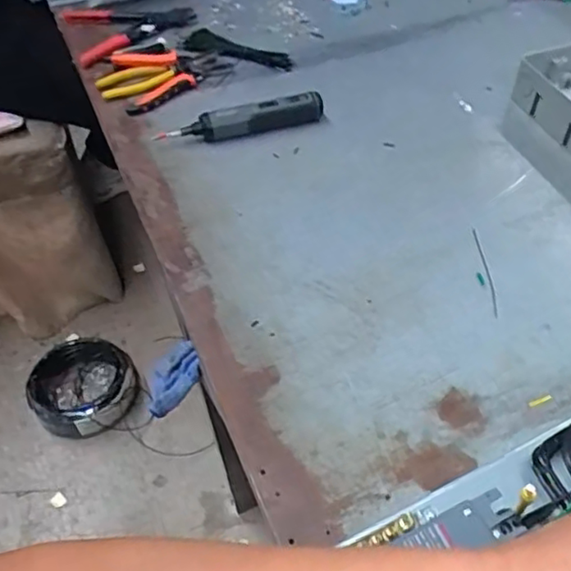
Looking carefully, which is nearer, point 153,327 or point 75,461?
point 75,461

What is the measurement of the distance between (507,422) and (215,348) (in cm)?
26.2

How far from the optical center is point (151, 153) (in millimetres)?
730

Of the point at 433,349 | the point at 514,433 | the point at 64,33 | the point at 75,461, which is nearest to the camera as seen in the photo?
the point at 514,433

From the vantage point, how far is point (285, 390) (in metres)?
0.542

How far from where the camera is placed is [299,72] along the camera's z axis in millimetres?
844

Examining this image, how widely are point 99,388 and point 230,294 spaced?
0.742m

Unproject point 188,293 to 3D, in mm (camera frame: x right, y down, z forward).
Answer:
(-95, 8, 608)

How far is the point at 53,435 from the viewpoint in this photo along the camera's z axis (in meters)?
1.165

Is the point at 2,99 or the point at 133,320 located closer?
the point at 2,99

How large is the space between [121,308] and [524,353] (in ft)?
3.295

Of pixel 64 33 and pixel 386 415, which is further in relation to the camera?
pixel 64 33

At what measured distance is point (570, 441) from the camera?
470 mm

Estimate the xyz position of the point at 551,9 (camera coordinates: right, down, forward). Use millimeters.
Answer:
(424, -440, 968)

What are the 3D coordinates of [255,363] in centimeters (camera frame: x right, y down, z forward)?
(-2.7, 7.0, 55.7)

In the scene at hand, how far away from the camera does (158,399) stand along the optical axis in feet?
2.135

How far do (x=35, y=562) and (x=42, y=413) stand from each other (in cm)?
90.4

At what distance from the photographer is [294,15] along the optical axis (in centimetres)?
94.5

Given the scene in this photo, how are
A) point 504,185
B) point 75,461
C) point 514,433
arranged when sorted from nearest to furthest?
1. point 514,433
2. point 504,185
3. point 75,461

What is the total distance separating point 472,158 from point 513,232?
0.443 ft

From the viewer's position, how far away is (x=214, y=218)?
0.670m

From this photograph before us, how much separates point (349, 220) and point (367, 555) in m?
0.406

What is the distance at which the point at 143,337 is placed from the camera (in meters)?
1.318
